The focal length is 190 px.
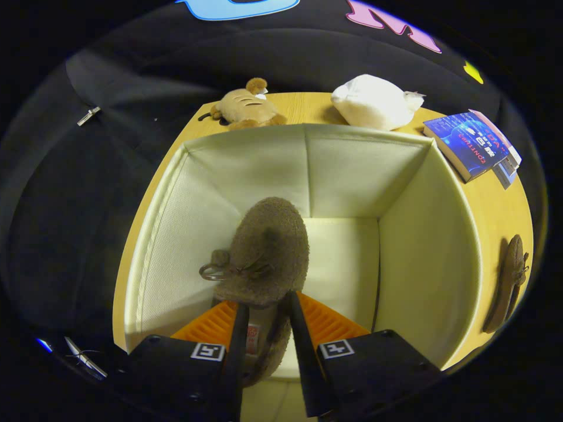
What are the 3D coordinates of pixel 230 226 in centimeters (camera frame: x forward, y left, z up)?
(20.1, 5.4, -1.9)

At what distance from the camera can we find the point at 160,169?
363mm

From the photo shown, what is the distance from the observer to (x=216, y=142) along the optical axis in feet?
0.416

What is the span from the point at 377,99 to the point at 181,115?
64.8 centimetres

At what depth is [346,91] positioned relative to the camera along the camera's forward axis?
0.268 metres

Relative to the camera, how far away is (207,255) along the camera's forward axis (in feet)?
0.524

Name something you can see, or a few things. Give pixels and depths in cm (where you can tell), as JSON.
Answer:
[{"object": "brown shoe", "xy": [267, 252]}, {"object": "wooden table", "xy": [498, 198]}, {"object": "open storage box", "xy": [431, 246], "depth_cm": 11.2}]

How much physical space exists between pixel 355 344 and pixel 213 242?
0.499 ft

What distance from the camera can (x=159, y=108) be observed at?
500 mm

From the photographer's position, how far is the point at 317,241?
242mm

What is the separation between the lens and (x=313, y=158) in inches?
5.43

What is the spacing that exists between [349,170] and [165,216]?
14.6 cm

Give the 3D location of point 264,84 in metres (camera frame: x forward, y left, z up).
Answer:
(0.384, 0.036, 0.367)

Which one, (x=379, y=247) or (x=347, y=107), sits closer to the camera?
(x=379, y=247)

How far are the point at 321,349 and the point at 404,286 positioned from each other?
13.2cm

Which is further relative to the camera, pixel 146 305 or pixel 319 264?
pixel 319 264

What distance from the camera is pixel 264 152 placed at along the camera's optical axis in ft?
0.447

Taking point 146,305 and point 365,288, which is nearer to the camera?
point 146,305
